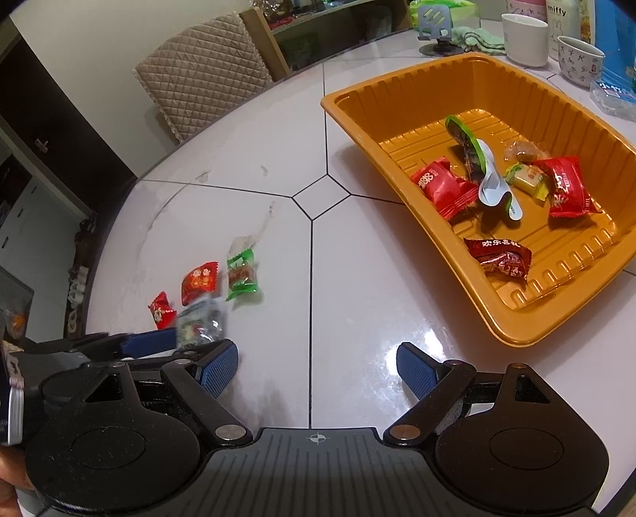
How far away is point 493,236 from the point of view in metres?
0.197

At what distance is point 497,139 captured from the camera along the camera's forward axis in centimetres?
24.4

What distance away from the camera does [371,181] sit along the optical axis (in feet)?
0.891

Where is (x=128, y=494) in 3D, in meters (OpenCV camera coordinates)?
(-0.032, 0.038, 0.033)

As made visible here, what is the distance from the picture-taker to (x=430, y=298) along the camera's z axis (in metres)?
0.196

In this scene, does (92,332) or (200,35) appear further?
(200,35)

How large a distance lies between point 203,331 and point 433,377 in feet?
0.590

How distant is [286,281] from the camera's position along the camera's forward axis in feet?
0.806

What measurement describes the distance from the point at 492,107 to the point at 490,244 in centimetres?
20.5

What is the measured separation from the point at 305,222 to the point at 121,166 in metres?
2.901

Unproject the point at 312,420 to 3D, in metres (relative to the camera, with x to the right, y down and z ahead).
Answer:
(-0.003, 0.097, 0.181)

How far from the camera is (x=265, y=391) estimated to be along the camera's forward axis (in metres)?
0.203

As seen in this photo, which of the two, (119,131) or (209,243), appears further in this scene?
(119,131)

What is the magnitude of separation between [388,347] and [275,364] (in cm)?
8.3

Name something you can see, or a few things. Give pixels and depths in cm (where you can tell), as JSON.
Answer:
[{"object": "green cloth", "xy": [481, 40]}, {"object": "quilted chair", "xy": [202, 71], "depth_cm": 83.5}, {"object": "orange tray", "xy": [397, 131], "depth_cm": 28.5}, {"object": "silver packet", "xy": [198, 324], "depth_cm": 22.1}]

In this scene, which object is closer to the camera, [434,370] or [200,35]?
[434,370]

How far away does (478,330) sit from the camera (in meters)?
0.173

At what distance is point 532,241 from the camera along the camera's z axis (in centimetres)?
18.3
